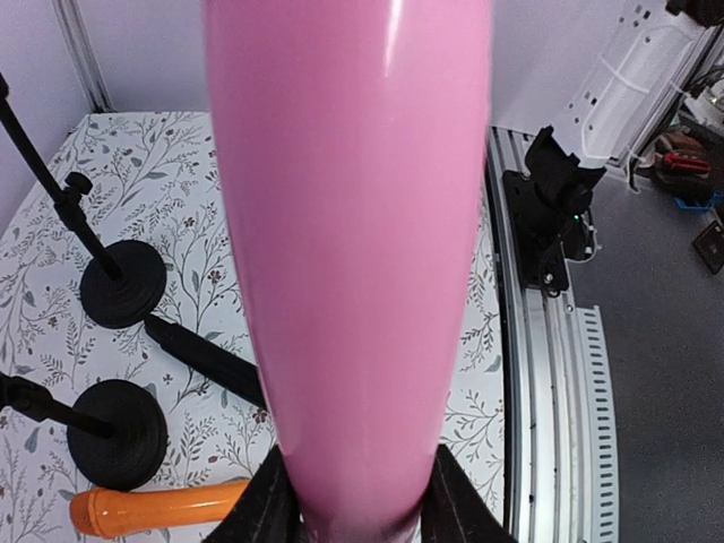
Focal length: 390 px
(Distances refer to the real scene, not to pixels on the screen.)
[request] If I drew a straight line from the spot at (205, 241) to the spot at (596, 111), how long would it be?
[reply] 44.6 centimetres.
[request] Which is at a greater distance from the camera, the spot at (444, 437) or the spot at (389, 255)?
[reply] The spot at (444, 437).
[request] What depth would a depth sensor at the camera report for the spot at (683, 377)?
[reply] 38.2 centimetres.
